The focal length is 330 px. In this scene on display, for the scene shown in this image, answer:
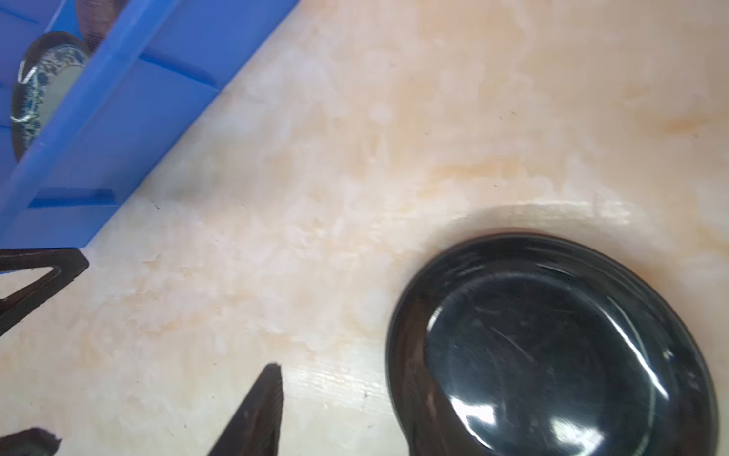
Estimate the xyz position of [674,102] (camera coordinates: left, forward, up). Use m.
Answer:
(-0.153, 0.169, 0.059)

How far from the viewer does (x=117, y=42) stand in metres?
0.16

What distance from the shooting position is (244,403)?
0.08 meters

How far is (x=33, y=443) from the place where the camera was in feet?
0.38

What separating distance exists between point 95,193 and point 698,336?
41.4cm

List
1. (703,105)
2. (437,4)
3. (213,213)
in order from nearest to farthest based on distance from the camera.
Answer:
(703,105), (437,4), (213,213)

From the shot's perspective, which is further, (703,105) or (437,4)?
(437,4)

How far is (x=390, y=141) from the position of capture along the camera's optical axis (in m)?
0.22

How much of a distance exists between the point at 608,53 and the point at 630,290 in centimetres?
11.4

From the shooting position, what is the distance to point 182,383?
0.30 meters

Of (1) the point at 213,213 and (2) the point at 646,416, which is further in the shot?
(1) the point at 213,213

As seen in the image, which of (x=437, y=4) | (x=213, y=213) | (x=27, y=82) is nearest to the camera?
(x=437, y=4)

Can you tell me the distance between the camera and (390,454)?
0.771 ft

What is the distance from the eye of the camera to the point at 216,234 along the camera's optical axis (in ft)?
0.89

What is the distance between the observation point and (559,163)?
0.614ft

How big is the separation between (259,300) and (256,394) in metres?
0.19

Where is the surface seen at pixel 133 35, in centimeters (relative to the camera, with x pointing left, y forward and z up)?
(12.5, 16.0, 9.7)

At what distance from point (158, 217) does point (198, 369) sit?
0.13 meters

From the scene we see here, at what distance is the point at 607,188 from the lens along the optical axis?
182mm

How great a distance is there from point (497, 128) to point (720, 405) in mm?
164

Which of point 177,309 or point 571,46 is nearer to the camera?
point 571,46

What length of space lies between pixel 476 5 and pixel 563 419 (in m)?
0.23

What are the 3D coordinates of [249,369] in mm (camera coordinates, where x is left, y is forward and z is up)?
(93, 269, -105)
